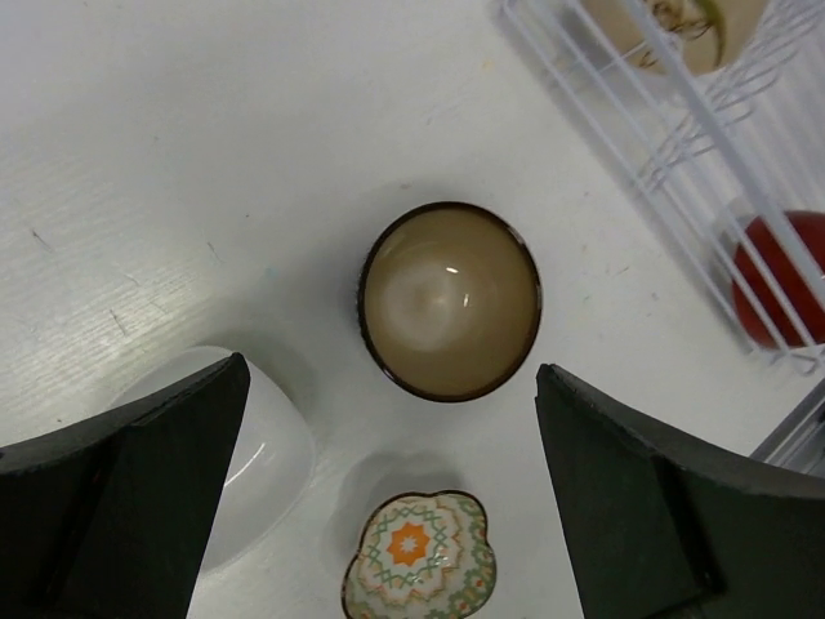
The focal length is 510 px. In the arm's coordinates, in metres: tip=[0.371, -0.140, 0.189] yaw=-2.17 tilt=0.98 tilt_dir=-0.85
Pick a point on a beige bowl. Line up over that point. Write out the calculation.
Beige bowl: at (451, 289)
Going straight down, the gripper lands at: (307, 354)
Gap right in the image ≈ 0.092 m
Gap up in the image ≈ 0.044 m
Image right, in the arm's axes = (cos(yaw), sin(yaw)) = (cos(-2.17), sin(-2.17)) = (-0.564, -0.826)
Image up, in the arm's axes = (-sin(yaw), cos(yaw)) = (0.826, -0.564)
Move = gap right · image right + gap up · image up = 0.092 · (-0.564, -0.826) + 0.044 · (0.826, -0.564) = (-0.016, -0.101) m
New position = tip + move = (0.371, -0.140) + (-0.016, -0.101) = (0.355, -0.241) m
Distance to move = √((-0.016)² + (-0.101)²) = 0.102 m
Lined up before the move (within 0.02 m)? 0.102 ≥ 0.02, so no
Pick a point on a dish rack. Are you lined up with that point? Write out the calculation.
Dish rack: at (719, 148)
Going straight down, the gripper lands at: (307, 354)
Gap right in the image ≈ 0.223 m
Gap up in the image ≈ 0.124 m
Image right, in the arm's axes = (cos(yaw), sin(yaw)) = (cos(-2.17), sin(-2.17)) = (-0.564, -0.826)
Image up, in the arm's axes = (-sin(yaw), cos(yaw)) = (0.826, -0.564)
Move = gap right · image right + gap up · image up = 0.223 · (-0.564, -0.826) + 0.124 · (0.826, -0.564) = (-0.023, -0.254) m
New position = tip + move = (0.371, -0.140) + (-0.023, -0.254) = (0.348, -0.394) m
Distance to move = √((-0.023)² + (-0.254)²) = 0.255 m
Lined up (within 0.02 m)? 0.255 ≥ 0.02, so no
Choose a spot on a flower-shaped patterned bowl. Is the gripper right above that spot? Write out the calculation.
Flower-shaped patterned bowl: at (422, 564)
Going straight down, the gripper lands at: (307, 354)
Gap right in the image ≈ 0.078 m
Gap up in the image ≈ -0.139 m
Image right, in the arm's axes = (cos(yaw), sin(yaw)) = (cos(-2.17), sin(-2.17)) = (-0.564, -0.826)
Image up, in the arm's axes = (-sin(yaw), cos(yaw)) = (0.826, -0.564)
Move = gap right · image right + gap up · image up = 0.078 · (-0.564, -0.826) + (-0.139) · (0.826, -0.564) = (-0.159, 0.014) m
New position = tip + move = (0.371, -0.140) + (-0.159, 0.014) = (0.212, -0.126) m
Distance to move = √((-0.159)² + 0.014²) = 0.160 m
Lined up (within 0.02 m)? 0.160 ≥ 0.02, so no
